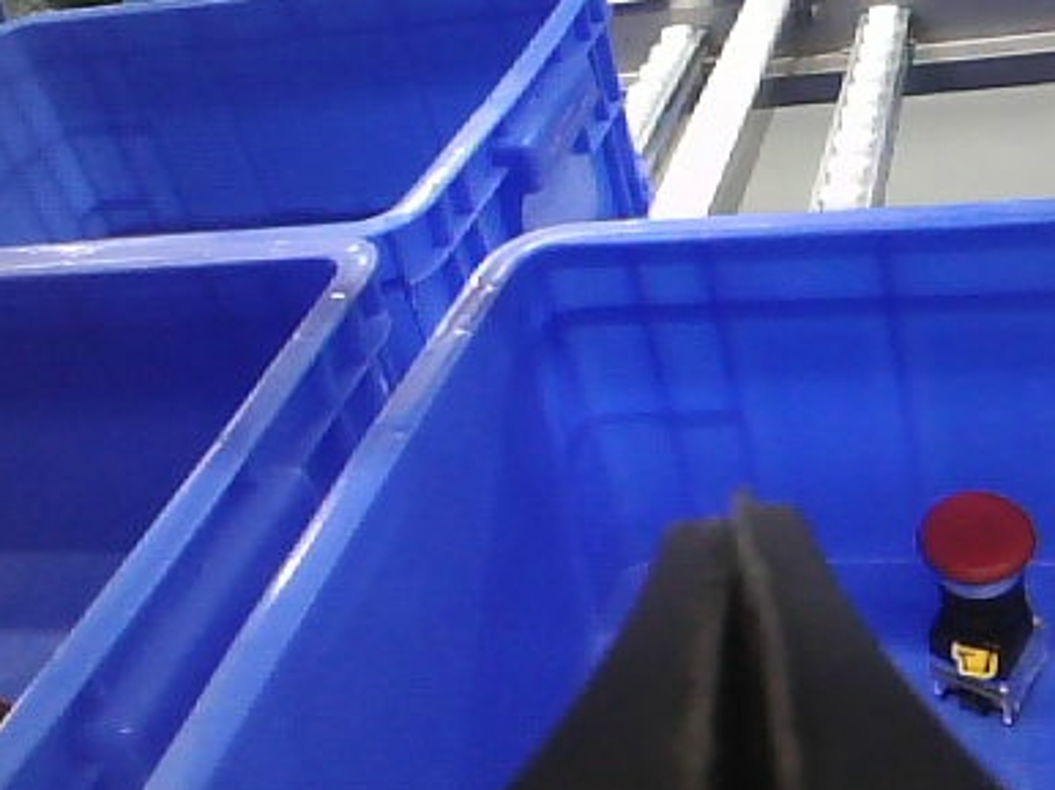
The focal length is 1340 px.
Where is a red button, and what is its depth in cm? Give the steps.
Location: (974, 539)
Opposite edges: (919, 538), (1034, 538)
Span in pixels = 1034 - 919 = 115 px
Real span ~ 3.7 cm
Distance = focal length * real span / span in pixels = 1340 * 3.7 / 115 = 43.1 cm
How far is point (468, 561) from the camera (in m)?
0.431
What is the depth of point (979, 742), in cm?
45.7
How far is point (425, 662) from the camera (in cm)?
40.0
